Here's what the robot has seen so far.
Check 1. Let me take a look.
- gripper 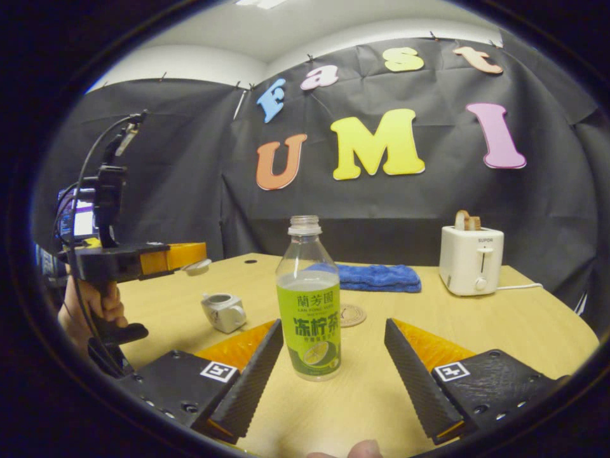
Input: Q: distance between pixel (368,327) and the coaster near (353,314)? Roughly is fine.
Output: 0.05 m
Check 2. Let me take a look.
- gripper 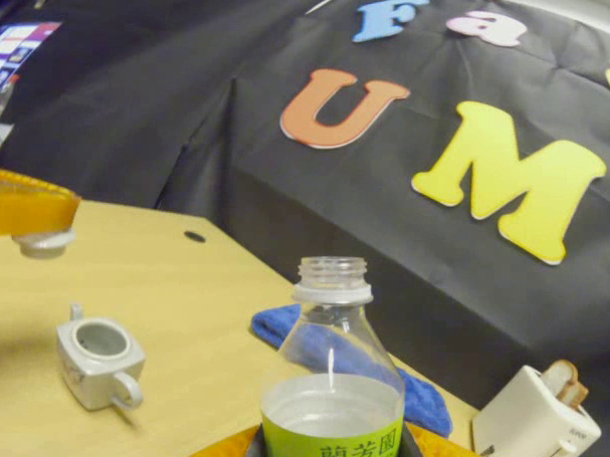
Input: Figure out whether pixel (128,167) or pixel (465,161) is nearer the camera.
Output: Pixel (465,161)
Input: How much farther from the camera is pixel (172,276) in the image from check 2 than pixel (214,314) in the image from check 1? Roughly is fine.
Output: 0.26 m
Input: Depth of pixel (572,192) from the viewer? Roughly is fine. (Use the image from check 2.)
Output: 0.51 m
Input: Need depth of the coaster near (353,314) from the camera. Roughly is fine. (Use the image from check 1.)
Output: 0.36 m
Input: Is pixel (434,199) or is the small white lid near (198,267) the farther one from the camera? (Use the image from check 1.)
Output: Pixel (434,199)
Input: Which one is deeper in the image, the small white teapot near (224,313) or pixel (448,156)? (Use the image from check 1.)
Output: Pixel (448,156)
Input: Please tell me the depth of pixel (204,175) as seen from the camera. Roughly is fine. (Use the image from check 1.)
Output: 1.29 m
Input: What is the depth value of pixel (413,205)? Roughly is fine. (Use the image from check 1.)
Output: 0.62 m
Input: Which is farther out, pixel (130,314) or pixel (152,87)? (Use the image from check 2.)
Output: Pixel (152,87)
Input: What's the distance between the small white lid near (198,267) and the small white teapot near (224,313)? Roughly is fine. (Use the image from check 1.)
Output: 0.10 m
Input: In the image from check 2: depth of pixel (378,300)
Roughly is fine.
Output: 0.65 m
